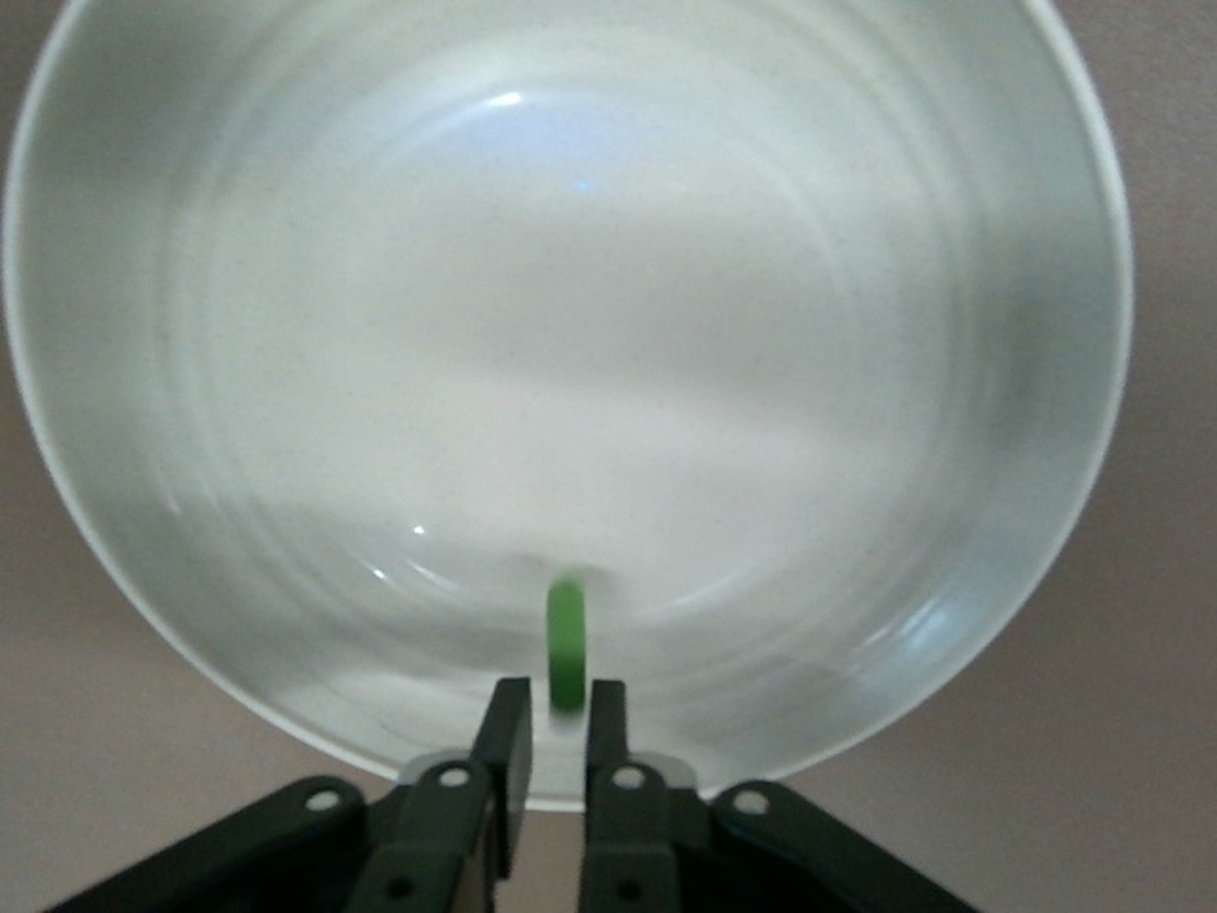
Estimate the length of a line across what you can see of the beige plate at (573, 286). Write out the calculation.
Real size ~ 19.5 cm
Opposite edges: (25, 406), (1117, 406)
Size in the image = 1117 - 25 = 1092 px
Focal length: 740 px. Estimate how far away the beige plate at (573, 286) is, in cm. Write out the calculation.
Distance = focal length * real size / size in the image = 740 * 19.5 / 1092 = 13.2 cm
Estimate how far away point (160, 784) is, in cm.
21.2
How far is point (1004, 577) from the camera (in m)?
0.15
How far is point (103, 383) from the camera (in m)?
0.14
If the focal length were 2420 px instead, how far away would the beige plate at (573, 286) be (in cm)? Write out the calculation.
Distance = focal length * real size / size in the image = 2420 * 19.5 / 1092 = 43.2 cm
